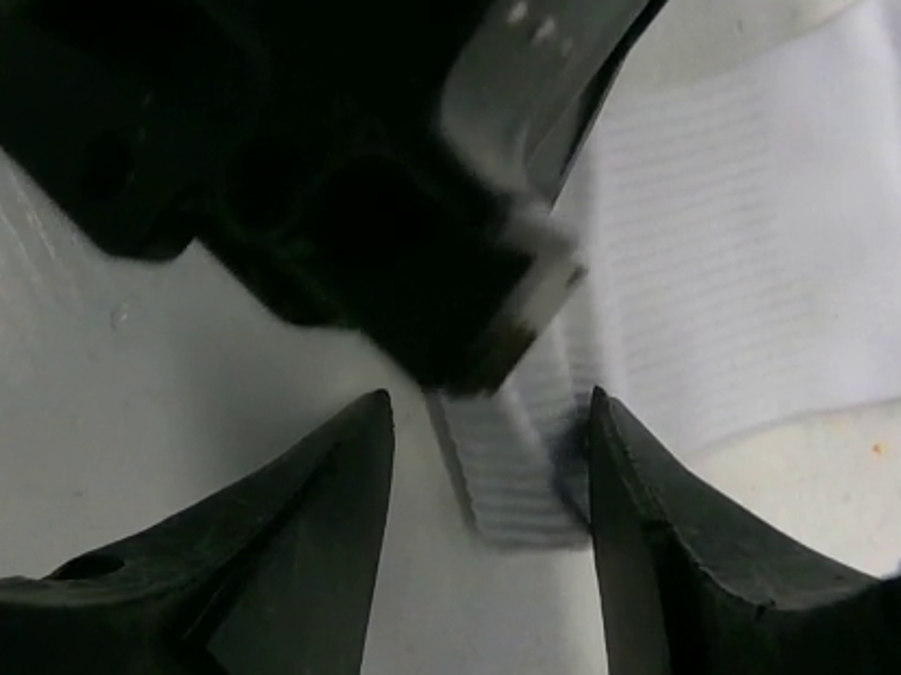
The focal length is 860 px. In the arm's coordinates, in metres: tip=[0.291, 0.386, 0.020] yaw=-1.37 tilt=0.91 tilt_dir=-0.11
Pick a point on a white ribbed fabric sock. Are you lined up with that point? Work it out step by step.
White ribbed fabric sock: pixel (873, 215)
Where the gripper would land, going straight down: (470, 408)
Offset right in the picture: about 0.095 m
Offset up in the picture: about 0.039 m
Picture right, in the arm's axes = (cos(yaw), sin(yaw)) = (cos(-1.37), sin(-1.37)) = (0.199, -0.980)
Picture up, in the arm's axes = (-sin(yaw), cos(yaw)) = (0.980, 0.199)
Move = offset right * picture right + offset up * picture up = 0.095 * (0.199, -0.980) + 0.039 * (0.980, 0.199) = (0.057, -0.085) m
Goal = tip + move = (0.291, 0.386) + (0.057, -0.085) = (0.348, 0.301) m
Distance to move = sqrt(0.057^2 + (-0.085)^2) = 0.102 m
Lined up (within 0.02 m)? 0.102 >= 0.02, so no
